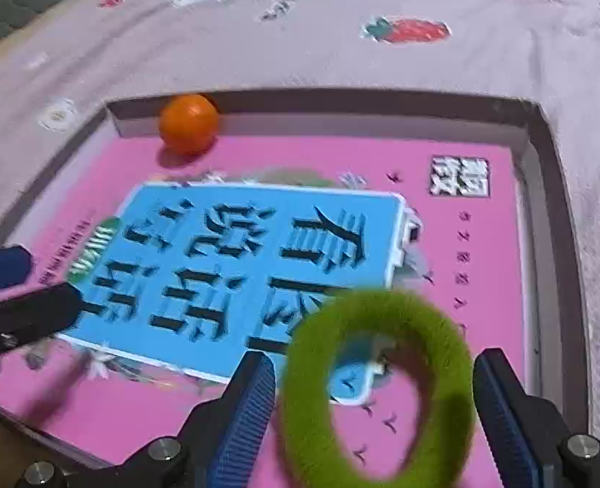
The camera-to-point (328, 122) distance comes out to 267 mm.
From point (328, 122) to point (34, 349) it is 213 mm.
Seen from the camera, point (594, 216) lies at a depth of 194 mm.
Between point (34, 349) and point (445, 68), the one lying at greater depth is point (445, 68).
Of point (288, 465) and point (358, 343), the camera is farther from point (358, 343).
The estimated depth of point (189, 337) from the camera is 189 mm.
